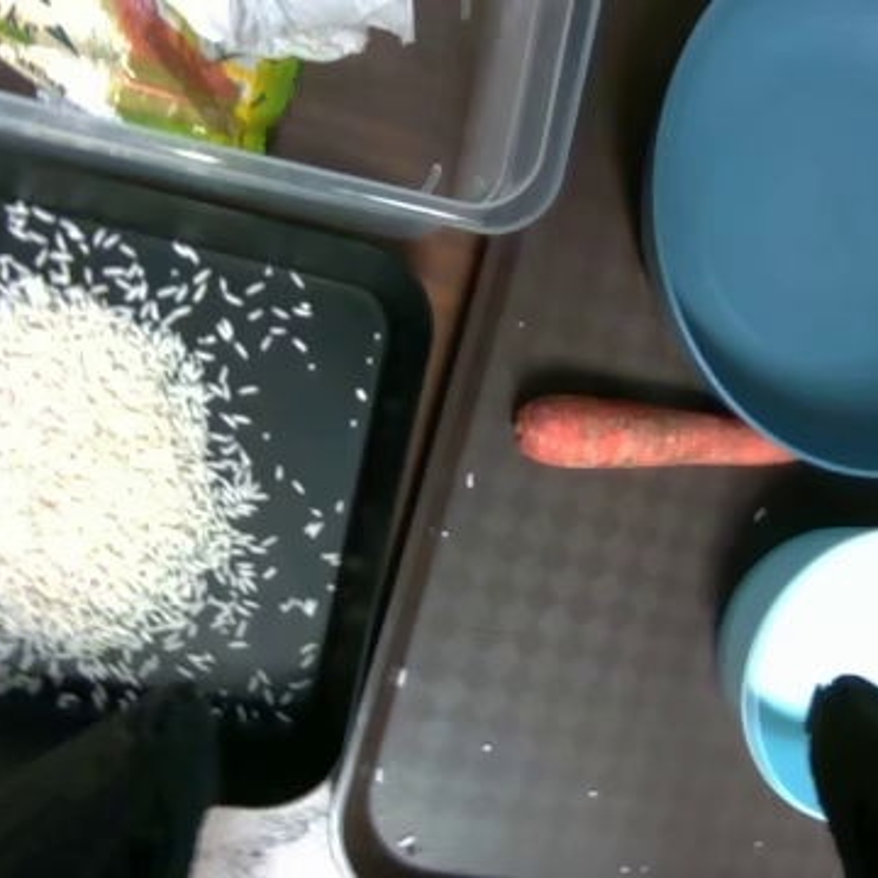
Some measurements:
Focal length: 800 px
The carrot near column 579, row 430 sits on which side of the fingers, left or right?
That's right.
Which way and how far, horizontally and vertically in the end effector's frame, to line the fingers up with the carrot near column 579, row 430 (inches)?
It's 1.1 in right and 2.0 in down.
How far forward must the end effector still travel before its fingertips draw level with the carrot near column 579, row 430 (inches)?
7.4 in in the pointing direction.
